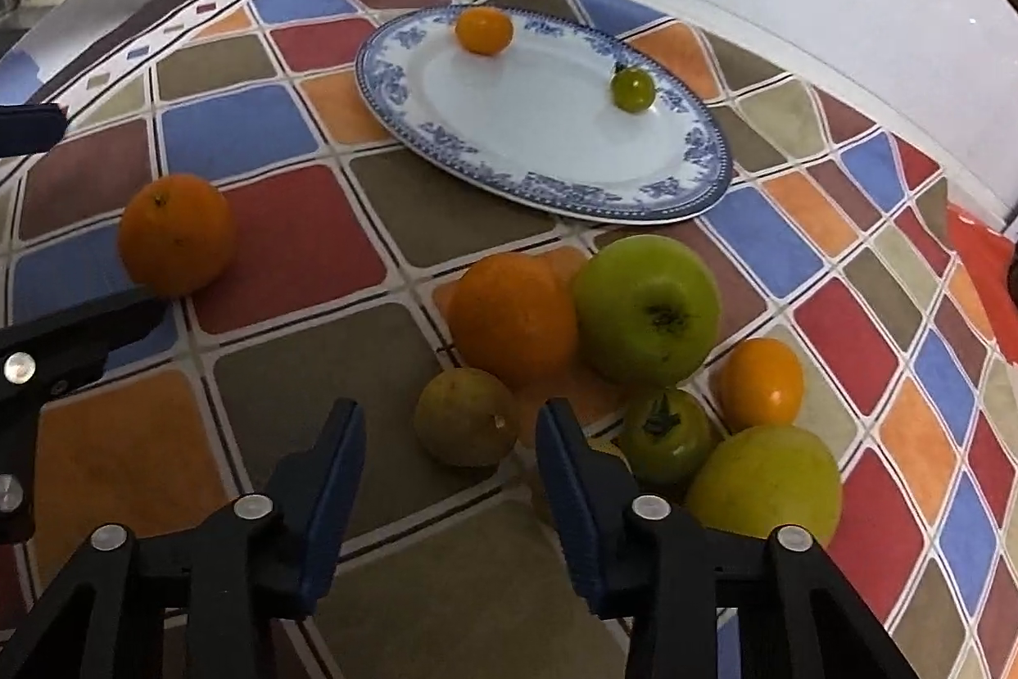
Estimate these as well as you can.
When swapping the orange near (509, 312) and the yellow fruit near (763, 478), which object travels toward the right of the frame: the orange near (509, 312) or the yellow fruit near (763, 478)?
the orange
Would a coin placed midway between the yellowish fruit near (463, 423) and the yellow fruit near (763, 478) be on the right of the yellow fruit near (763, 478) in the photo?
no
If you rotated this photo by 180 degrees, would the yellow fruit near (763, 478) be the lower of the two, compared with the orange near (509, 312)?
no
